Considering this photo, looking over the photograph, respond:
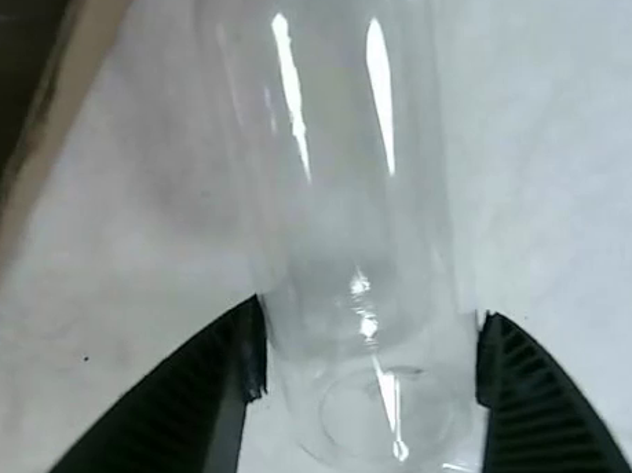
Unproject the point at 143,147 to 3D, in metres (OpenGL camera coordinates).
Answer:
(-0.034, 0.017, -0.123)

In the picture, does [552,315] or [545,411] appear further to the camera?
[552,315]

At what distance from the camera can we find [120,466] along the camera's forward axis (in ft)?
0.293

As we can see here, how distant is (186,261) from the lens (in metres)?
0.130

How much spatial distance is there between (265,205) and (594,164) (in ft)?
0.224

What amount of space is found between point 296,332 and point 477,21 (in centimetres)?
7.4

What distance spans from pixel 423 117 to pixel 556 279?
0.046 metres

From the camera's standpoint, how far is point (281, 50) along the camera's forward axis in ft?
0.399

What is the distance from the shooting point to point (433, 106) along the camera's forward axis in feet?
0.407

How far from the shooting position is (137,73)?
0.120 meters

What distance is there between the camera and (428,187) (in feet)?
0.425

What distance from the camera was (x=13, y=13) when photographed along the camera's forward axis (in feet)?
0.384

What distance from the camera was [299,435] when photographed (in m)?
0.144

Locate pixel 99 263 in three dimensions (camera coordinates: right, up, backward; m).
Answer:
(-0.044, -0.006, -0.129)

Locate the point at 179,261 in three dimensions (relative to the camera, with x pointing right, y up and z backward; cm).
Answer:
(-2.8, -0.5, -13.0)

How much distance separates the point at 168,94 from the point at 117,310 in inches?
1.83

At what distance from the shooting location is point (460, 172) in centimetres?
12.8

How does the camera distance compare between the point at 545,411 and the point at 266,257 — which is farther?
the point at 266,257

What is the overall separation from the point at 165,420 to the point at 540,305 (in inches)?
3.28
